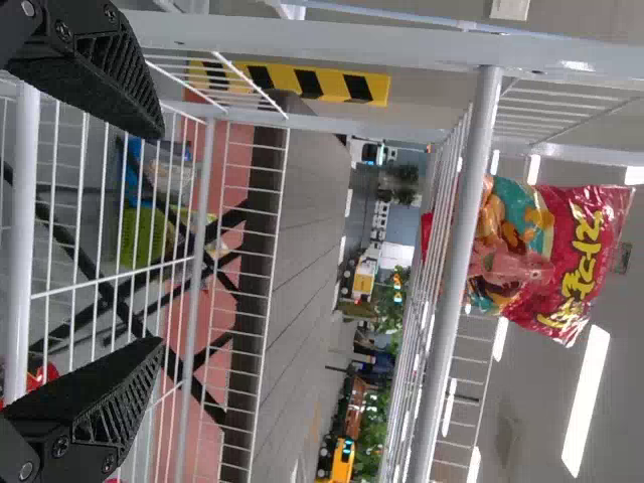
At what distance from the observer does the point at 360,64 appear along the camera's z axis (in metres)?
1.423

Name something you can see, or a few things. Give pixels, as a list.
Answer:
- red-and-teal bag (543, 252)

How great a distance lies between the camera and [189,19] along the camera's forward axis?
217mm

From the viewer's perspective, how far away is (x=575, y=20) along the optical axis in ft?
4.203
